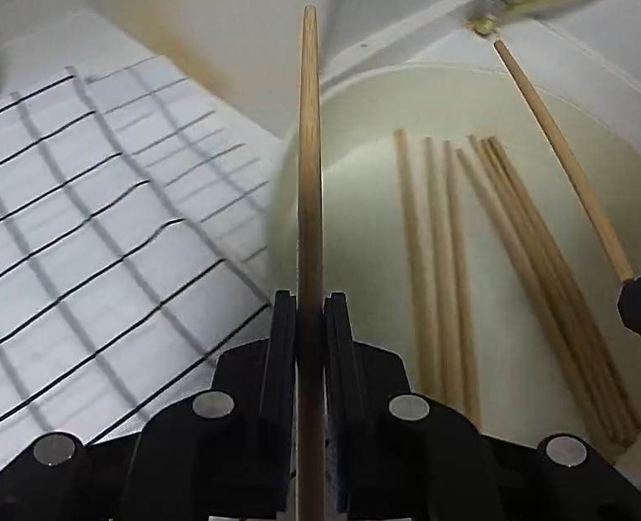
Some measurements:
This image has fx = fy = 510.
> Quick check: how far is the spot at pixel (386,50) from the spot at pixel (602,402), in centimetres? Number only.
32.4
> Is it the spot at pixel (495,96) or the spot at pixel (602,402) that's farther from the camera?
spot at pixel (495,96)
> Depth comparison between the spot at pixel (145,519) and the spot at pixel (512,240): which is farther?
spot at pixel (512,240)
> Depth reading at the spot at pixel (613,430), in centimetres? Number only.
25.0
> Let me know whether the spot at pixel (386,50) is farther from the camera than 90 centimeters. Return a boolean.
false
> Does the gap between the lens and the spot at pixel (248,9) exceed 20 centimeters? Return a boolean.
true
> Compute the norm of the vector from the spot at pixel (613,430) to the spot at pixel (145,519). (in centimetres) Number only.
28.0
